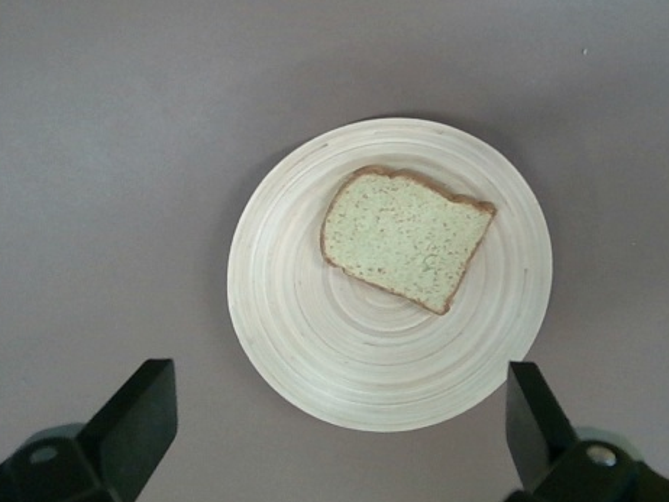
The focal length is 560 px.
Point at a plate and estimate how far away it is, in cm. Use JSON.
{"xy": [354, 353], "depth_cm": 54.8}
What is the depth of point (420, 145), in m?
0.505
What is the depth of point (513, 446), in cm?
14.1
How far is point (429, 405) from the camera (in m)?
0.549
